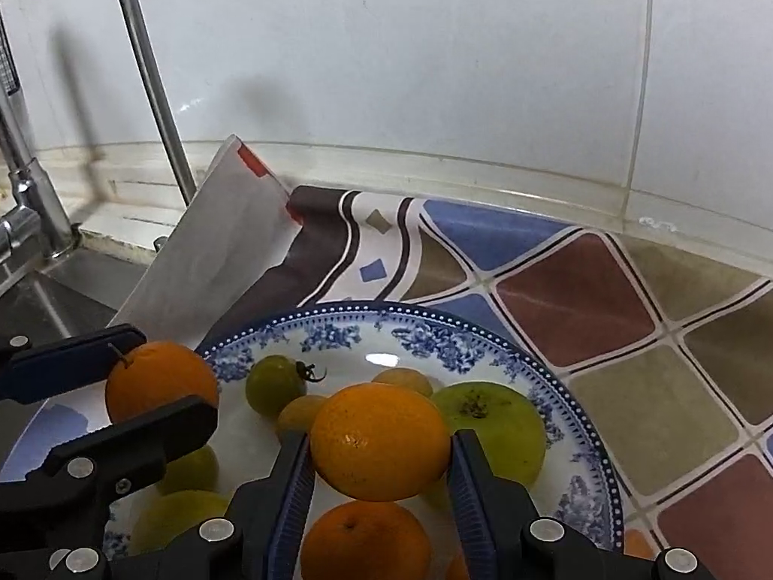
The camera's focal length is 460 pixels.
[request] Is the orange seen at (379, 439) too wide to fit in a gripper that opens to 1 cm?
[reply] Yep
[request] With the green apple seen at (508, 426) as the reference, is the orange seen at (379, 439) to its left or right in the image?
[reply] Left
